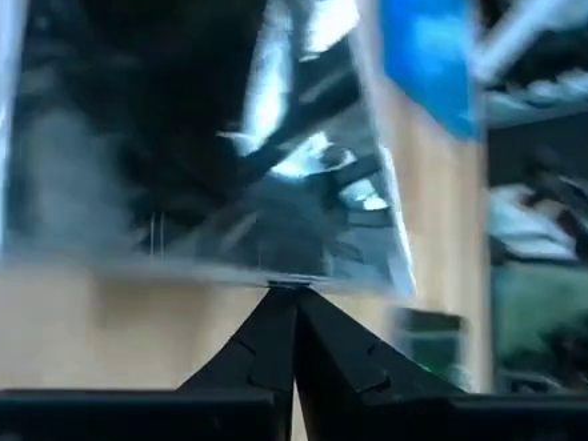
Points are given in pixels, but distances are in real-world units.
Any idea how far pixel (274, 328) is from pixel (278, 337)?
Approx. 0.004m.
Which one is closer to the lens, pixel (104, 337) or pixel (278, 337), in this image?
Pixel (278, 337).
Pick the nearer of pixel (39, 380) and pixel (466, 293).
Pixel (39, 380).
Quick one: pixel (443, 175) nearer the lens than pixel (23, 377)? Yes or no?
No.
In the actual world, pixel (443, 175) is how far from pixel (466, 293)?
Approx. 0.115m.
Estimate the real-world distance between pixel (39, 380) and pixel (104, 337).
Approx. 0.017m.
